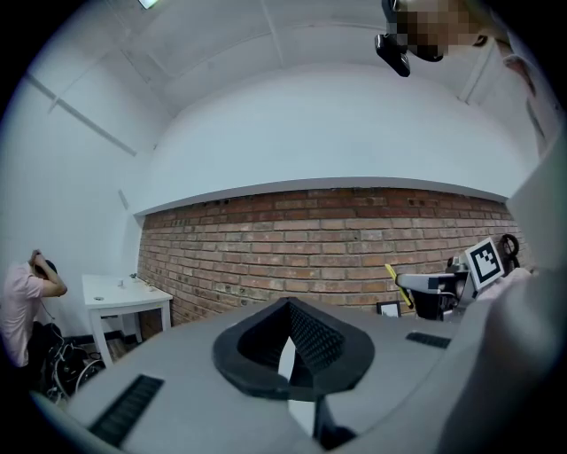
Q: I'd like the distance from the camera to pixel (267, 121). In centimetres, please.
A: 72 centimetres
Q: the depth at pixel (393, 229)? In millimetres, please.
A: 546 millimetres
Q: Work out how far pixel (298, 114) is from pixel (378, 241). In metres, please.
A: 0.86 metres
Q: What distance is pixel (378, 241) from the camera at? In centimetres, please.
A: 55 centimetres
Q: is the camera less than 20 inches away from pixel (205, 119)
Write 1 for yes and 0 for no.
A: 0
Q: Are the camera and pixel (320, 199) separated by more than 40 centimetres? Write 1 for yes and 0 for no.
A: 1
